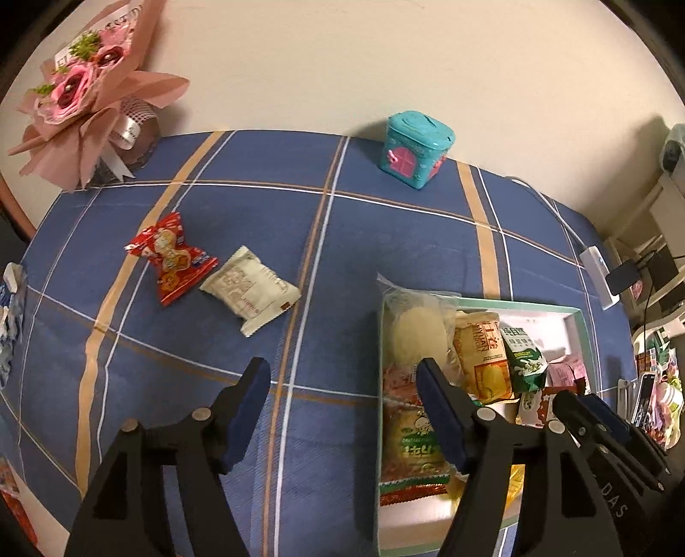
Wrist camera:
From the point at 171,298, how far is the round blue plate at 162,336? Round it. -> Round blue plate not visible.
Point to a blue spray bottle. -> Not visible.
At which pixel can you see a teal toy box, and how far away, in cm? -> 415,148, 28 cm
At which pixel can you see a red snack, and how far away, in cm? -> 169,257, 21 cm
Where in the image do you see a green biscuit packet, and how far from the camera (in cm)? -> 522,358, 19 cm
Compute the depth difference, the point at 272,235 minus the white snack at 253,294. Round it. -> 5 cm.
